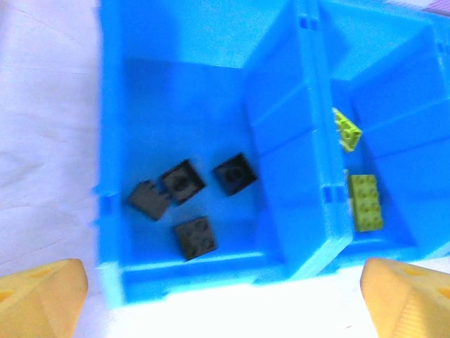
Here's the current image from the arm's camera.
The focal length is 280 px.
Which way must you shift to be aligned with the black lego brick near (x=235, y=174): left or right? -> right
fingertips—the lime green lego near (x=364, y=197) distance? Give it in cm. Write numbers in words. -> twenty-seven centimetres
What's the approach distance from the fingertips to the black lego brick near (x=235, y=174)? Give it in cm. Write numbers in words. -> eighteen centimetres
